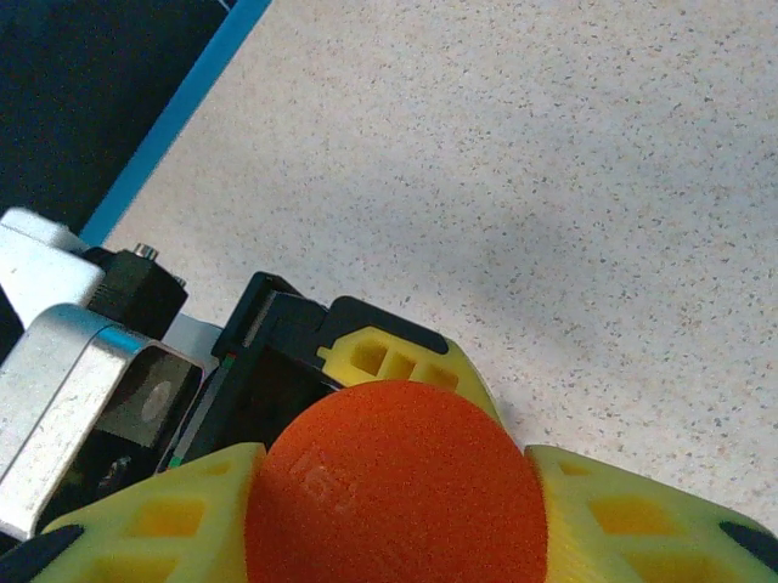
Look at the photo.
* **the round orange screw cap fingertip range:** 2.0cm
